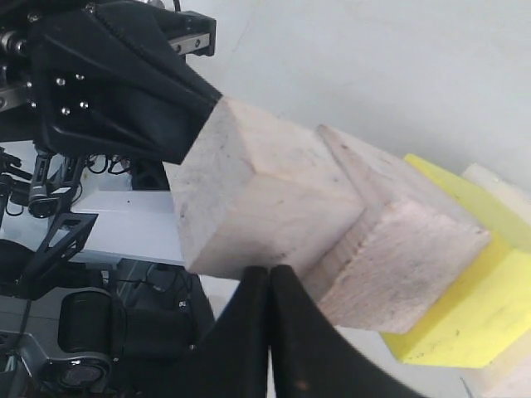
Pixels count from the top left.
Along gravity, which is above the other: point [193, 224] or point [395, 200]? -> point [193, 224]
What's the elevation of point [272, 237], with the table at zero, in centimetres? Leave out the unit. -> 21.3
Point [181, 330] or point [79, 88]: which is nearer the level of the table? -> point [181, 330]
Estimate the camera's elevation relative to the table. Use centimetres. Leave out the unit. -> 27.6
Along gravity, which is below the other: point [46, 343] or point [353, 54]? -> point [353, 54]
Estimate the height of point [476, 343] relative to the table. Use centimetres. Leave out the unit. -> 10.9
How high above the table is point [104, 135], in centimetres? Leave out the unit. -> 24.6
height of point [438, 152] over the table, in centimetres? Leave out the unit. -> 0.0
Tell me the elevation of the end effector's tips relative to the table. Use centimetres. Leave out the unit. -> 20.5
